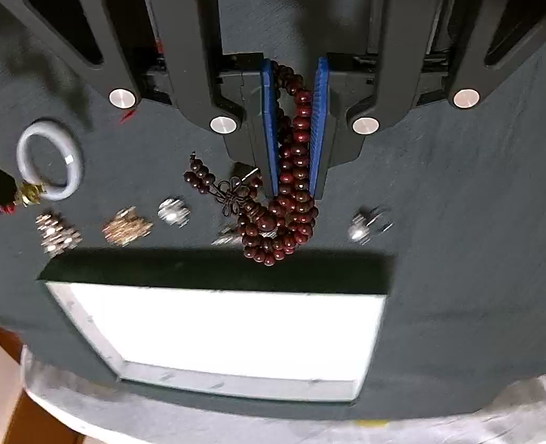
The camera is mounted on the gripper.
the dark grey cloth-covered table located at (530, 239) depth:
204 mm
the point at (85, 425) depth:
554 mm
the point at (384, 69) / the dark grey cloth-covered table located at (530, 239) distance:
235 mm
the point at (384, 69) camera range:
62 mm
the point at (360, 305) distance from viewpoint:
273 mm
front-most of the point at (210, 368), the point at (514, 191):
the point at (514, 191)
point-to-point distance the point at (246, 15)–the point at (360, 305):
241 mm
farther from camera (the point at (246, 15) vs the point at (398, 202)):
the point at (398, 202)
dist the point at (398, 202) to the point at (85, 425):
788 mm
